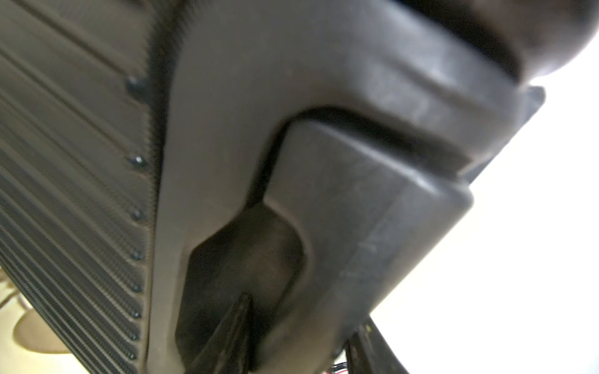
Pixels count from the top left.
Estimate how far from the lens point 462,310 is. Answer in cm.
=> About 24.5 centimetres.
what is distance of point 253,304 to the camera
Answer in cm.
=> About 8.5 centimetres.
How far away does point 235,345 sit from the point where this was shot in cm?
=> About 6.8 centimetres.
Can you estimate how far point 456,305 is from point 235,345 in cm?
=> About 28.7 centimetres.
